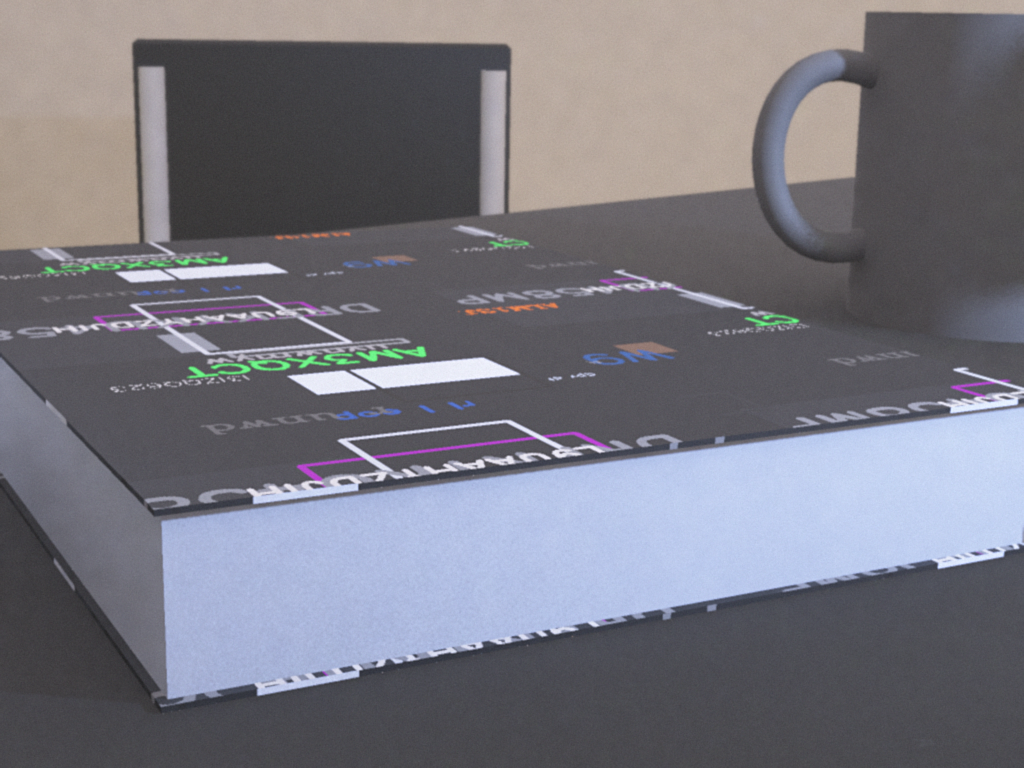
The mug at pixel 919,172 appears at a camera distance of 48.1 centimeters.
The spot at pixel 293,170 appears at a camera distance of 182.0 centimeters.
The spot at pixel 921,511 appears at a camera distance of 28.0 centimeters.
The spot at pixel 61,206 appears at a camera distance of 309.0 centimeters.
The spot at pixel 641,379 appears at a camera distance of 29.2 centimeters.
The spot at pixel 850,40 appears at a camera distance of 323.2 centimeters.
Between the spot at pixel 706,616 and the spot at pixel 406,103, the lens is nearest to the spot at pixel 706,616.
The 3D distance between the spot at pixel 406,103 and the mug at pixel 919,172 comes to 138.5 centimeters.
